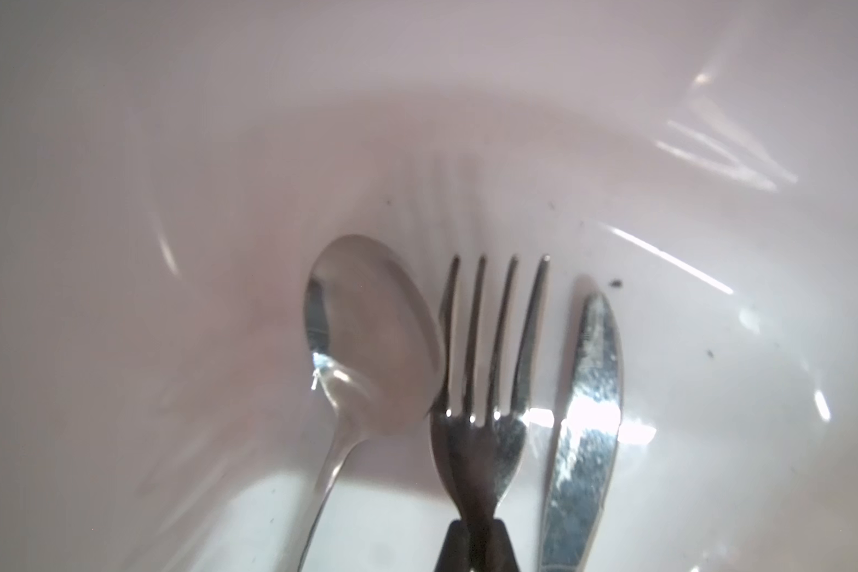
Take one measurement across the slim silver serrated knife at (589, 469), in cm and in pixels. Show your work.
True span ≈ 1.7 cm
Opposite edges: (553, 462), (610, 474)
Apparent span = √((610 - 553)² + (474 - 462)²) = 58 px
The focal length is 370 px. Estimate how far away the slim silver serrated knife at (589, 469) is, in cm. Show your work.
Depth = focal length · true span / apparent span = 370 · 1.7 / 58 = 10.8 cm
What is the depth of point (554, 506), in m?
0.111
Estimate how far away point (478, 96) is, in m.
0.072
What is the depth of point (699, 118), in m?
0.073
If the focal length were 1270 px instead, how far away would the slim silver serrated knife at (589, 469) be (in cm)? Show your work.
Depth = focal length · true span / apparent span = 1270 · 1.7 / 58 = 37.2 cm
